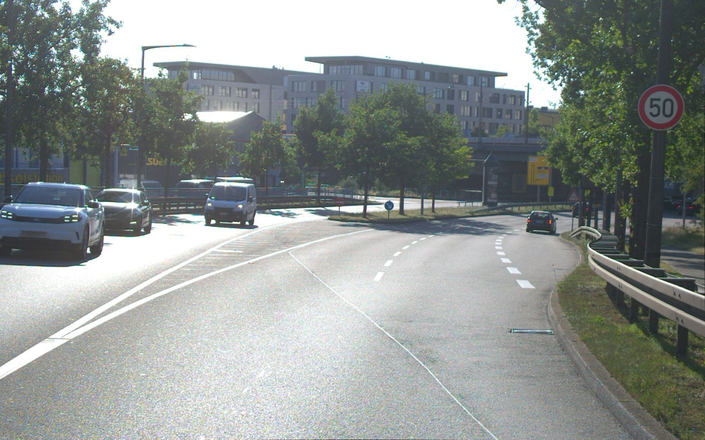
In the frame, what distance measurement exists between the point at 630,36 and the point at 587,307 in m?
5.53

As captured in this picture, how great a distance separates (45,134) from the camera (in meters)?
43.7

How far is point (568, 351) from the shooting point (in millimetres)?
13585

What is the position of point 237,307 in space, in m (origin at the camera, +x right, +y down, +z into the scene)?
(-1.54, 1.25, 17.14)

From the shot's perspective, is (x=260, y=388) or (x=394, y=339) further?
(x=394, y=339)

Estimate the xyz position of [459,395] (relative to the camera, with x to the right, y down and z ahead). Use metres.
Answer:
(0.88, 1.44, 10.11)

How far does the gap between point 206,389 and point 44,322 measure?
5.00 meters

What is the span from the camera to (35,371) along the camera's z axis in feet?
34.4

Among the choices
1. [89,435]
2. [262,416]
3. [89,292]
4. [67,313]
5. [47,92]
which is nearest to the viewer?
[89,435]

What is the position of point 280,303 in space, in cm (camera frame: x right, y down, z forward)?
(-101, 126, 1823)

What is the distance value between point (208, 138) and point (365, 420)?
62.2m

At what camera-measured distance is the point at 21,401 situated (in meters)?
9.11

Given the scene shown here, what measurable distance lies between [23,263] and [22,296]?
7.11 metres

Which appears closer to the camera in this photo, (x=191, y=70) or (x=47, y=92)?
(x=47, y=92)

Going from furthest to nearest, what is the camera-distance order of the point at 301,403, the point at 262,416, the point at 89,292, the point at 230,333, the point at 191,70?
1. the point at 191,70
2. the point at 89,292
3. the point at 230,333
4. the point at 301,403
5. the point at 262,416

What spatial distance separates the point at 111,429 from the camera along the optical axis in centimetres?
816

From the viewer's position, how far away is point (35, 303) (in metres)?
16.5

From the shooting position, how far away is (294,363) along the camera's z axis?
11668mm

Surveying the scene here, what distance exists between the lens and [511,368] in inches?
465

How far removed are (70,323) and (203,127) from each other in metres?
56.3

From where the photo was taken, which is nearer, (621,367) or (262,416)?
(262,416)

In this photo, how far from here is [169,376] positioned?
10495 mm

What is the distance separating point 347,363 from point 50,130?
39251 mm
